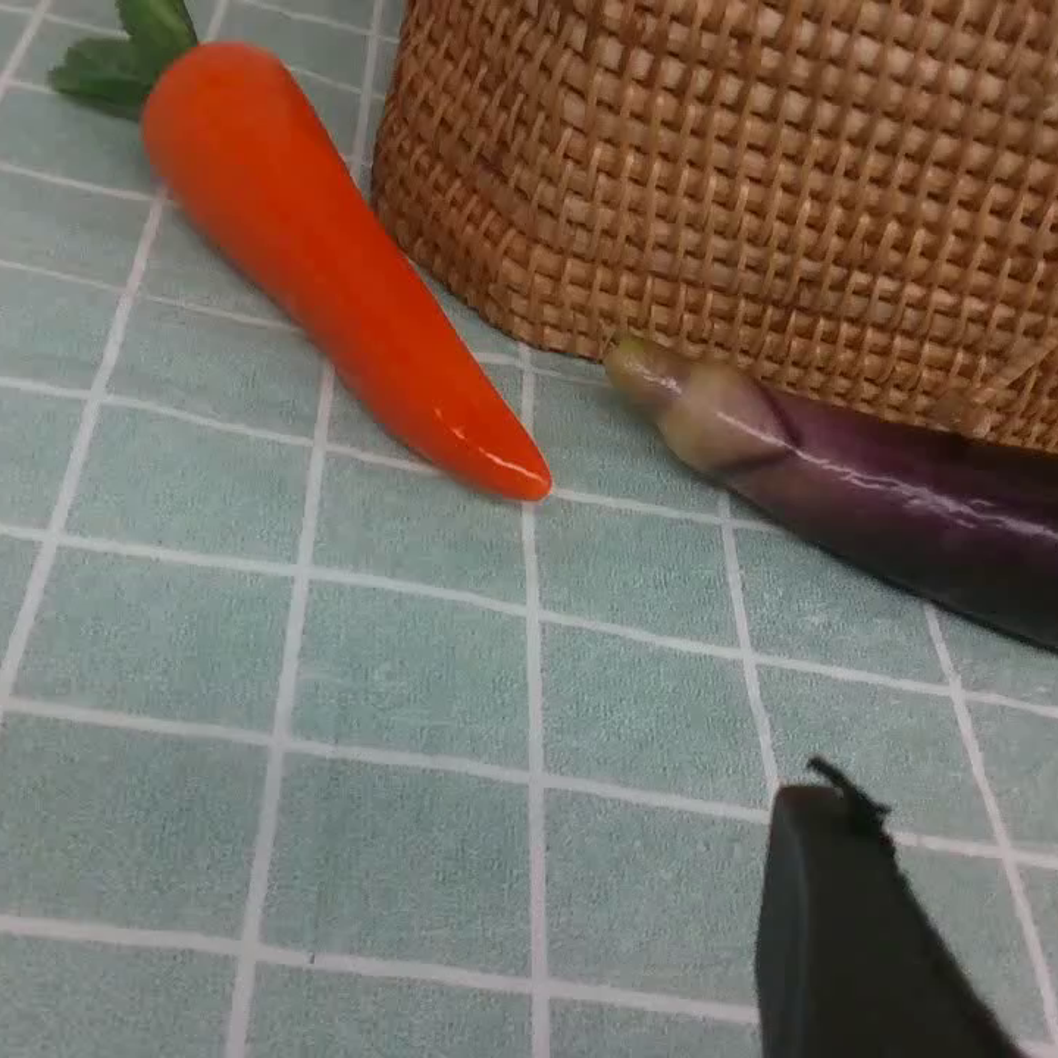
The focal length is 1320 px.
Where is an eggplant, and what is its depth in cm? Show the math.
Pixel: (985, 537)
Opposite edges: (941, 608), (982, 441)
Apparent size = sqrt((982 - 941)^2 + (608 - 441)^2) = 172 px
Actual size ≈ 4.0 cm
Distance = focal length * actual size / apparent size = 1320 * 4.0 / 172 = 30.7 cm
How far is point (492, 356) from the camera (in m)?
0.34
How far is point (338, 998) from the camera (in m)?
0.22
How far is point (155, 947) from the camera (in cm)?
21.5
